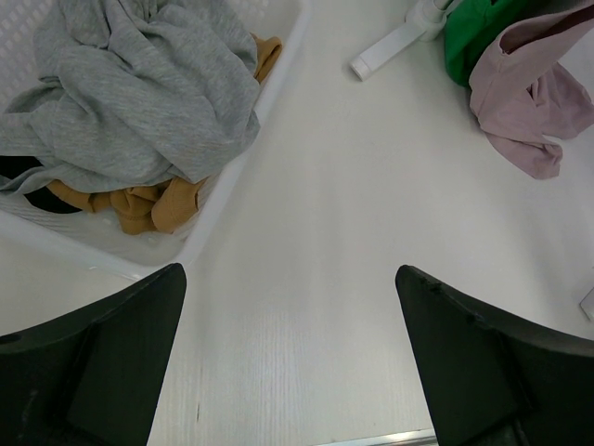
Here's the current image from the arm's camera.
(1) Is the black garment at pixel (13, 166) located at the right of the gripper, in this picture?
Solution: No.
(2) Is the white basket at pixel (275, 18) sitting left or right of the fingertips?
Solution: Left.
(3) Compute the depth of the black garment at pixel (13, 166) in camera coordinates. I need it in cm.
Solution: 32.3 cm.
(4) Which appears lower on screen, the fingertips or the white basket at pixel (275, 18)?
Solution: The fingertips.
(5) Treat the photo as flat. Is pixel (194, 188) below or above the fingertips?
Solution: Above.
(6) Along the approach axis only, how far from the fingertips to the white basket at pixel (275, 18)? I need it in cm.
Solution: 35.7 cm.
